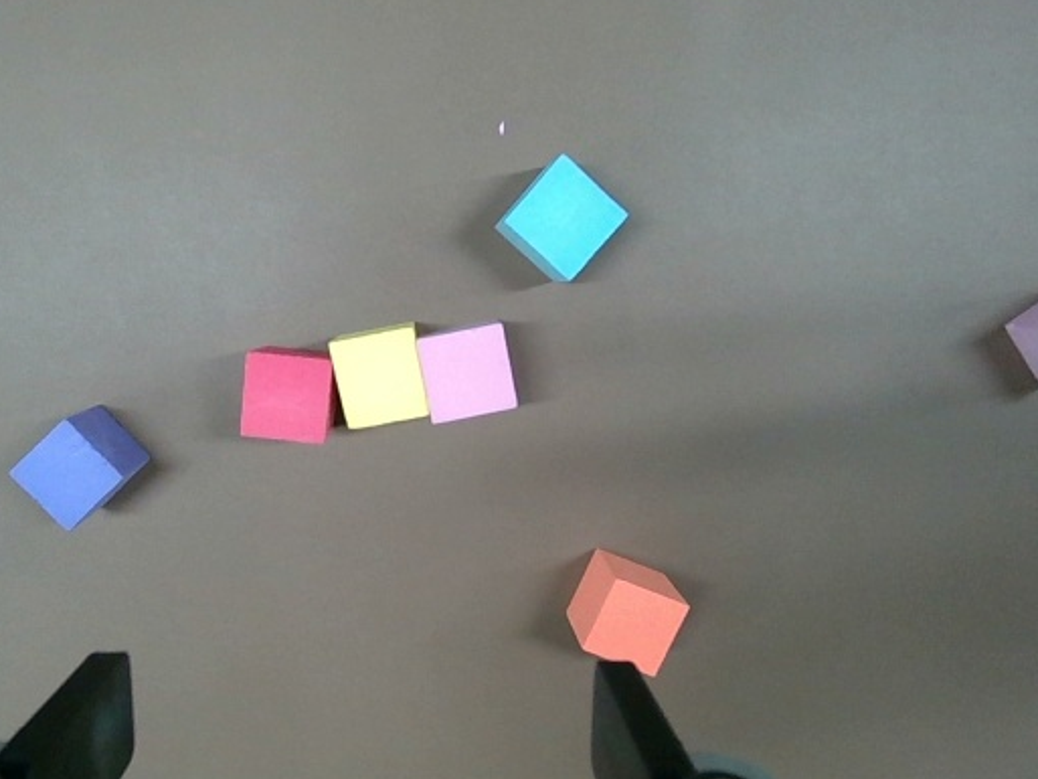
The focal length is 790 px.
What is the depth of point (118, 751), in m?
0.14
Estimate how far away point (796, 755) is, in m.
0.65
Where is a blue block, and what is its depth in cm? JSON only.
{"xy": [565, 217], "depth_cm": 52.6}
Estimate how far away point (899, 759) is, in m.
0.65
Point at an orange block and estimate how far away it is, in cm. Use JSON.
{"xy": [630, 612], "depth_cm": 56.6}
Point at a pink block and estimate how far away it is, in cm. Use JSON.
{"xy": [462, 363], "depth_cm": 53.8}
